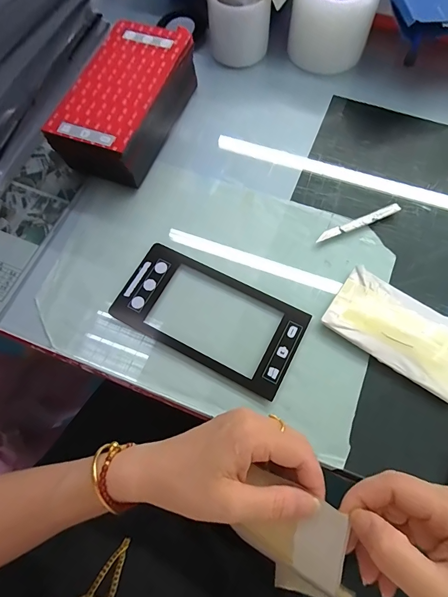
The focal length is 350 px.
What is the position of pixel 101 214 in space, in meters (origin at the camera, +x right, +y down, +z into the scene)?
(-0.153, -0.105, 0.438)

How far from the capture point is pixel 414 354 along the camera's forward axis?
1.148 ft

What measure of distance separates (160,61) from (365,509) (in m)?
0.498

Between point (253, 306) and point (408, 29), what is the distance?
0.386 meters

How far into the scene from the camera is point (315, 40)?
0.508 metres

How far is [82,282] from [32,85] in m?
0.281

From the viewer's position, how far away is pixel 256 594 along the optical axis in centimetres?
40.3

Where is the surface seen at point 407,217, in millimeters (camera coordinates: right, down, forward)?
(220, -97, 421)

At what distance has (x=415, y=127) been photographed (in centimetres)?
58.7

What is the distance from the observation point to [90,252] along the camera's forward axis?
417mm

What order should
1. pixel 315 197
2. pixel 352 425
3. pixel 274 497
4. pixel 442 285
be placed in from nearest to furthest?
pixel 274 497 < pixel 352 425 < pixel 442 285 < pixel 315 197

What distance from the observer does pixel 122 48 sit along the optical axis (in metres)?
0.441

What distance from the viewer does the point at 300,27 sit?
1.647ft

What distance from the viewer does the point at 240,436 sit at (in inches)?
8.92

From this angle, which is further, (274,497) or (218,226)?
(218,226)

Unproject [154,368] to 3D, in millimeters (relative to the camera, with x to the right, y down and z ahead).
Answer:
(-74, 74, 375)

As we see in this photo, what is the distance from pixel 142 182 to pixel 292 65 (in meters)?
0.328

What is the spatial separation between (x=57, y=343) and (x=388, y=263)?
38.0 centimetres

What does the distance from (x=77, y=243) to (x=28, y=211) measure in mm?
85

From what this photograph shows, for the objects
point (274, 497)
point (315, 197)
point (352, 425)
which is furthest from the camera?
point (315, 197)

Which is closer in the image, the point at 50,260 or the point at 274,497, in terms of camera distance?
the point at 274,497

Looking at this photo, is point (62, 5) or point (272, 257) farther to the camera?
point (62, 5)

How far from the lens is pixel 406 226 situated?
41.7cm
